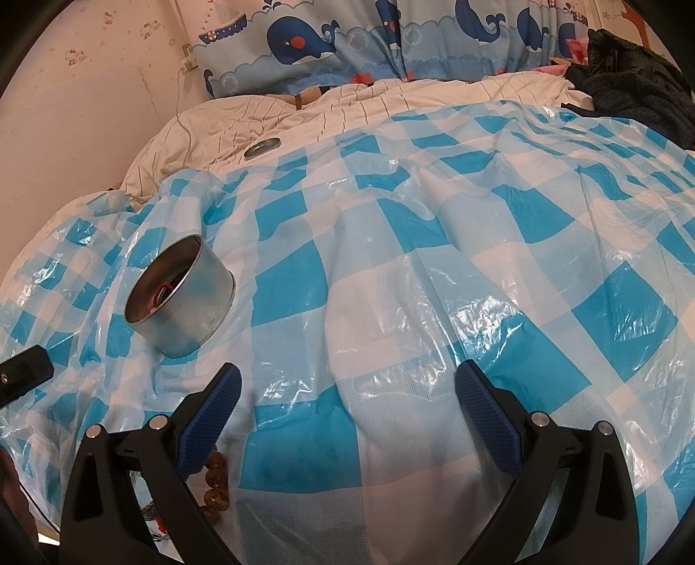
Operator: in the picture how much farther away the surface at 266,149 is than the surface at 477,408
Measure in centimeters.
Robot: 49
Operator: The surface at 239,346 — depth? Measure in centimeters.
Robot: 16
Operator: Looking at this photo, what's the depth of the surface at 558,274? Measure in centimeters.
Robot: 13
